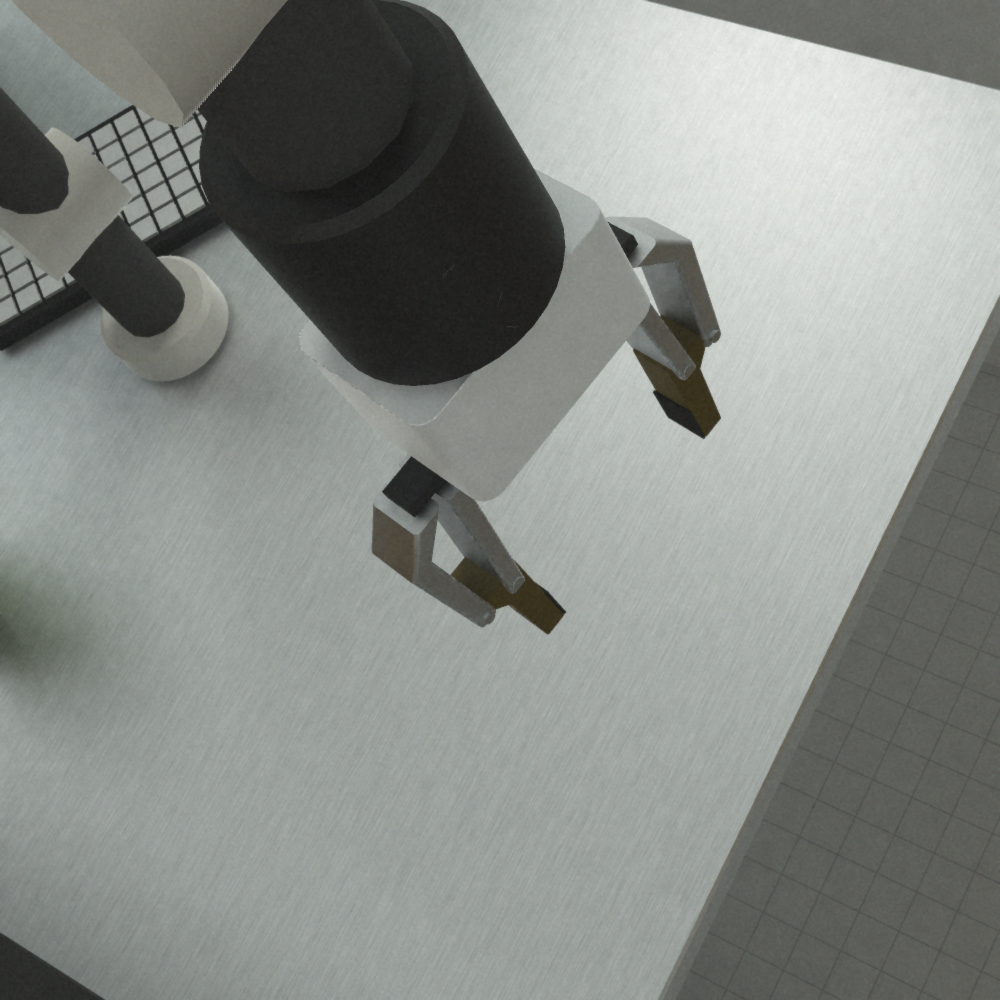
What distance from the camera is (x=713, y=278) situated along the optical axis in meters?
1.05

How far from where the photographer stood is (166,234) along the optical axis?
1.17 meters

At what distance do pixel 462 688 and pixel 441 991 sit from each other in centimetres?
17.2

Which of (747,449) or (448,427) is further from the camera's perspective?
(747,449)

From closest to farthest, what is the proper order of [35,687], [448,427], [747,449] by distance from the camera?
[448,427] < [747,449] < [35,687]

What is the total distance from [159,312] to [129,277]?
0.142 feet

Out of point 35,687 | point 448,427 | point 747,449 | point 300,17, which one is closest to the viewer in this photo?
point 300,17

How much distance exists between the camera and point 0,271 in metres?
1.20

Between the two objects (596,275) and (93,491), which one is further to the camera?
(93,491)

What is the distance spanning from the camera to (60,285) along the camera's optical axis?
1.18 meters

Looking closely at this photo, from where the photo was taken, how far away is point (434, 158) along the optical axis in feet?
1.28

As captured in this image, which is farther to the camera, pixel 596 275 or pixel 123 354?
pixel 123 354

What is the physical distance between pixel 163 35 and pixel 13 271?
0.91m

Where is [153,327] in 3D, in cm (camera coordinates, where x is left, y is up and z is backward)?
(22.7, 11.3, -110.4)

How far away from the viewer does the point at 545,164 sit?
3.667 ft

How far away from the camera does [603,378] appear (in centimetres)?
104.2

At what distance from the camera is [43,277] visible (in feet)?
3.90

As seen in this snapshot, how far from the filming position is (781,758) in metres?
0.93

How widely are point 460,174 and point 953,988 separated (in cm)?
150.3

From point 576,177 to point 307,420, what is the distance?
0.24 meters

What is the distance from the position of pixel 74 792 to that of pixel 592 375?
651 mm

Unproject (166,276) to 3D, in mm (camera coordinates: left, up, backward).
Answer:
(216, 145, -1094)

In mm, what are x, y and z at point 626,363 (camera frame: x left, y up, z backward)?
(-78, 84, -1042)
